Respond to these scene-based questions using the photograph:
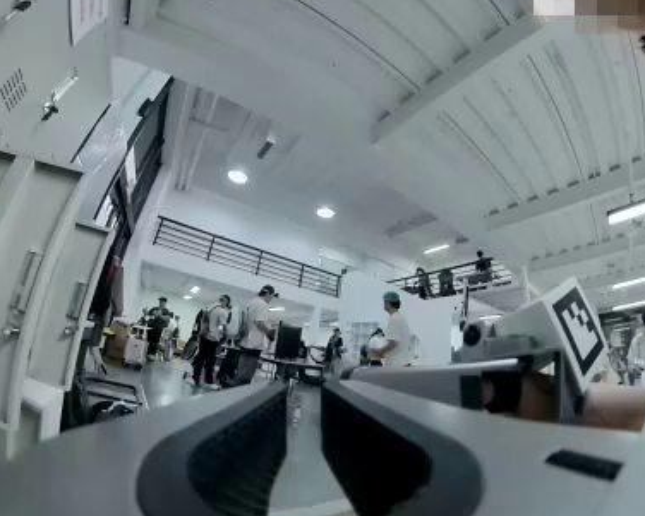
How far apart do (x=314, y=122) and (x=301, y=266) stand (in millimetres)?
4716

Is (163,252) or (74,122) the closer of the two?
(74,122)

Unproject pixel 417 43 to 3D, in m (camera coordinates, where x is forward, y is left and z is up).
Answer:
(1.282, -0.606, 1.308)

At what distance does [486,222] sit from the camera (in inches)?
112.22

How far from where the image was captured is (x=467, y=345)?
7.72 inches

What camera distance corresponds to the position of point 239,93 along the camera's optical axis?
1441 millimetres

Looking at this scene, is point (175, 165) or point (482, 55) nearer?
point (482, 55)

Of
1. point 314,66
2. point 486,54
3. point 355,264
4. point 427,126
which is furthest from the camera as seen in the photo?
point 355,264

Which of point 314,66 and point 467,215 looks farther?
point 467,215

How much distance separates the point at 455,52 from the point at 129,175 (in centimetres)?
396.2

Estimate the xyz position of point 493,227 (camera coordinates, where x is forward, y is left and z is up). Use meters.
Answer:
(2.780, -2.015, 0.362)

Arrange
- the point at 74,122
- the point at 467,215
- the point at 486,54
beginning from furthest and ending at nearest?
the point at 467,215, the point at 486,54, the point at 74,122

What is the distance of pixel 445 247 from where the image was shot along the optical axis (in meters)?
5.914

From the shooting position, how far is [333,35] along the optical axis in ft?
4.236

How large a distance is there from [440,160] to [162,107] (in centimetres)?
416.5

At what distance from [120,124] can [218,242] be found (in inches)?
187.47

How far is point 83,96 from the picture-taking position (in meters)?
0.476

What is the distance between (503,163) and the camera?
2055 millimetres

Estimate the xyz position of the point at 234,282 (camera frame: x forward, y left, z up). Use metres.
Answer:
(5.407, 1.921, -0.528)

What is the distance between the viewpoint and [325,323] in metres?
6.314

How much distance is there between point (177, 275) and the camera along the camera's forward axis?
493.6 centimetres

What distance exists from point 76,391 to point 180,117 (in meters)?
4.242

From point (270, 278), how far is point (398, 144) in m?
4.508
